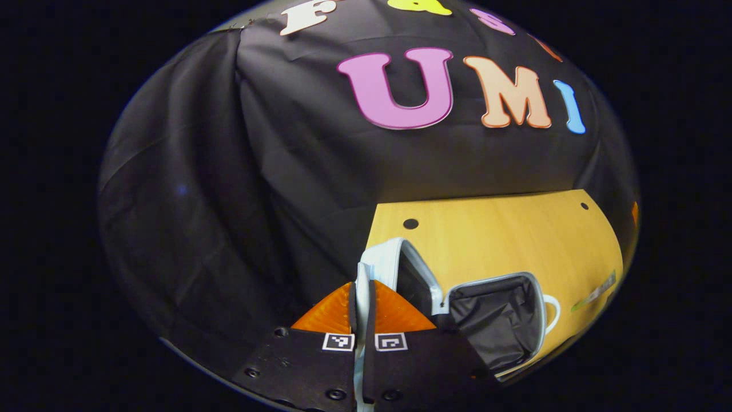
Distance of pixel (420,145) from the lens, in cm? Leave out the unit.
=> 52.9
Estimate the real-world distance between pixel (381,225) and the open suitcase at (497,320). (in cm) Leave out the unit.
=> 51.5
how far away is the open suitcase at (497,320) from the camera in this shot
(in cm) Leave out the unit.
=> 24.4
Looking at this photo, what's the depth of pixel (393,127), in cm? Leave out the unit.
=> 50.1
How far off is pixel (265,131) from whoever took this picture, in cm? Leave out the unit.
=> 53.9
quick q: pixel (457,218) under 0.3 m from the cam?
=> no
